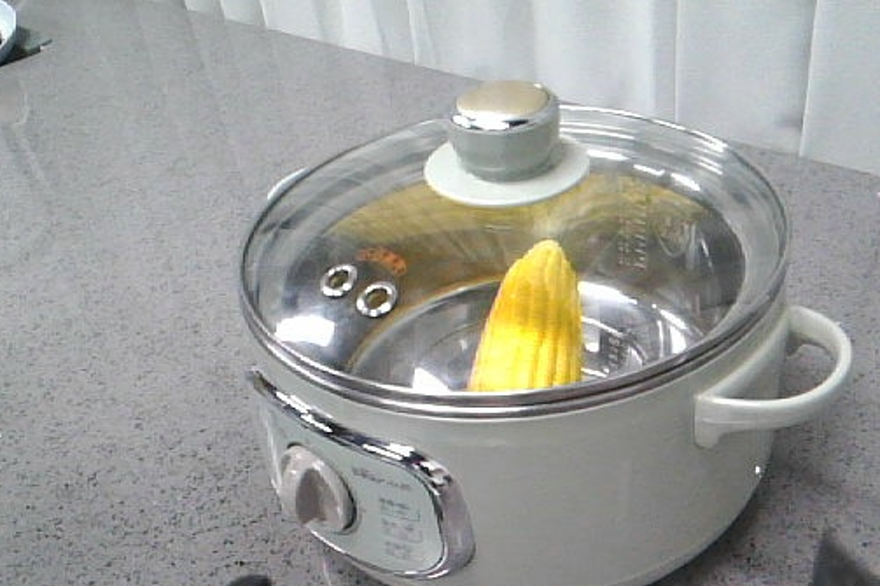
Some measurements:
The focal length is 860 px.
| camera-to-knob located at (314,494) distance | 0.336 metres |
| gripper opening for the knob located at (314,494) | 0.037 metres |
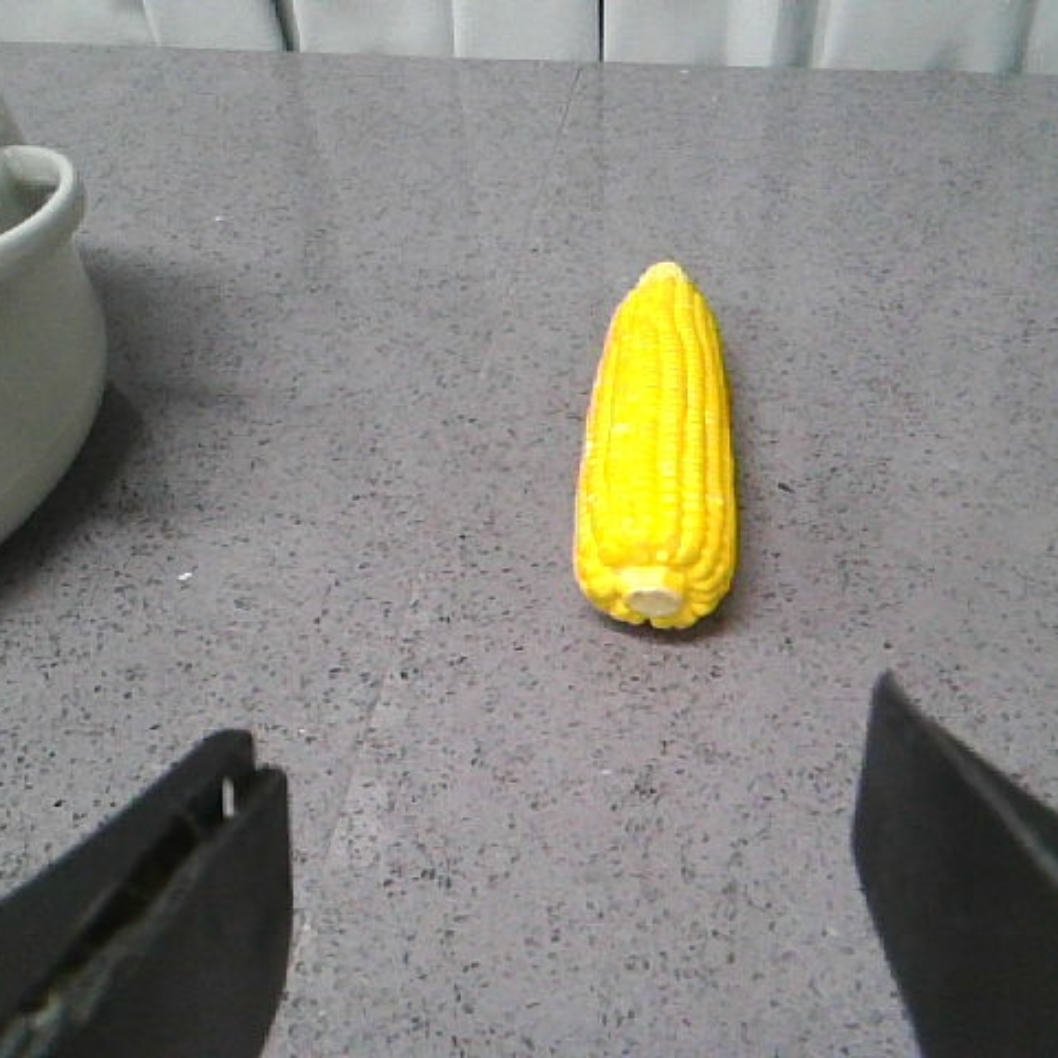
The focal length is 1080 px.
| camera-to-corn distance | 0.330 metres |
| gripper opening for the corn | 0.048 metres |
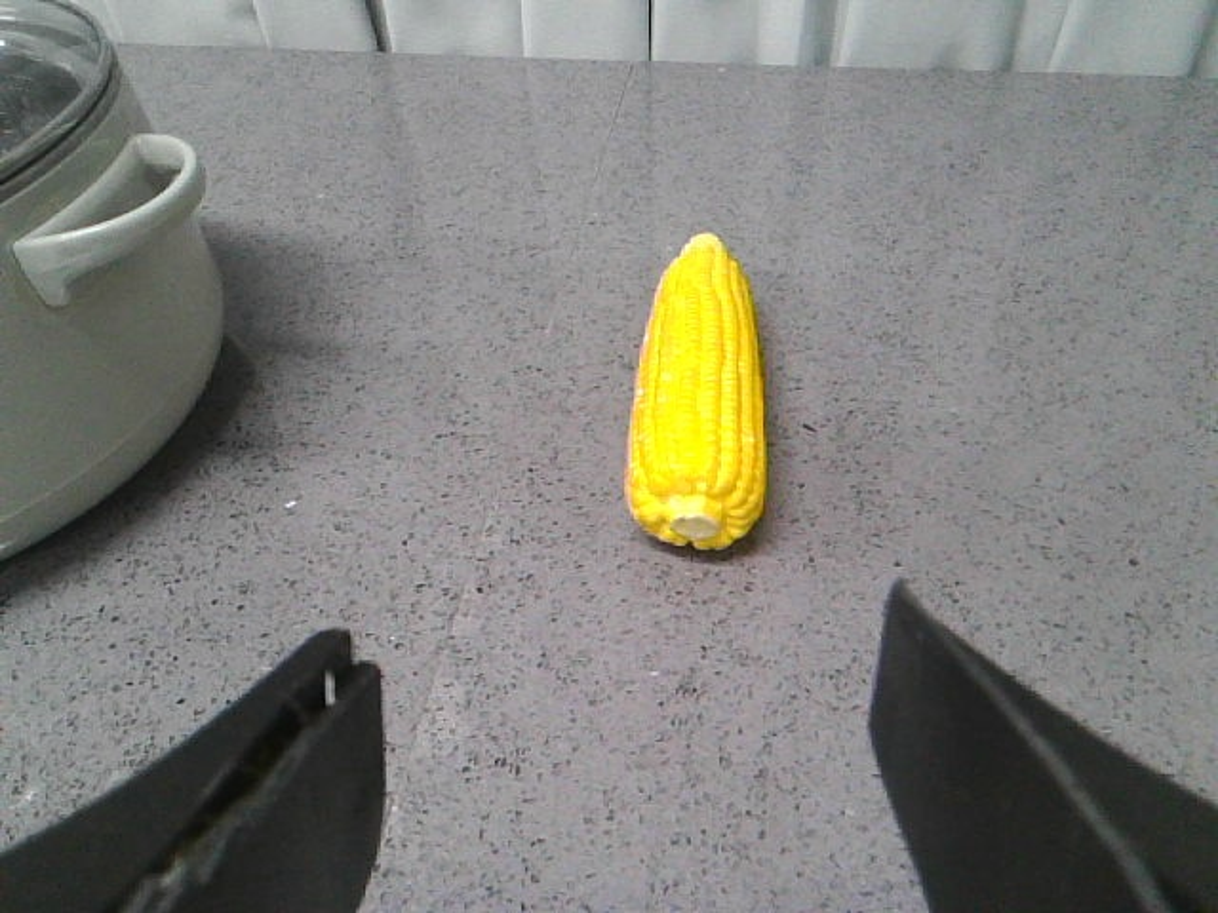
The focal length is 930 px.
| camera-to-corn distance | 0.325 metres |
